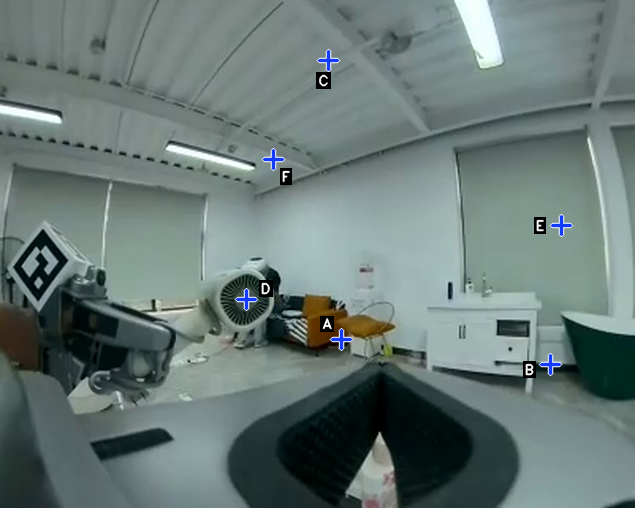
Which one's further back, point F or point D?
point F
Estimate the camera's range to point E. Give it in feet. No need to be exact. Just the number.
5
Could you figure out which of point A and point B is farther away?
point A
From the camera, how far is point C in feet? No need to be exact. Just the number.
6
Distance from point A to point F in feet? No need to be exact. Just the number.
10
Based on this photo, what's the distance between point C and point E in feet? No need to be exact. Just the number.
9
